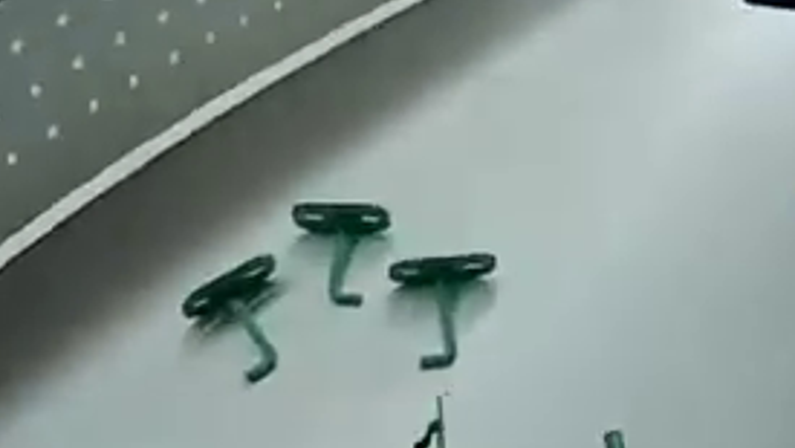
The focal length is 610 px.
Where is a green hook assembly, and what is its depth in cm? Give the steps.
Pixel: (232, 296)
Opposite edges: (222, 273), (272, 371)
Apparent span = sqrt((272 - 222)^2 + (371 - 273)^2) = 110 px
True span ≈ 4.5 cm
Depth = focal length * true span / apparent span = 610 * 4.5 / 110 = 25.0 cm
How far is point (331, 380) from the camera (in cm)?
23.1
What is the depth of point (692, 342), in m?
0.24
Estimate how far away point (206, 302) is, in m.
0.24
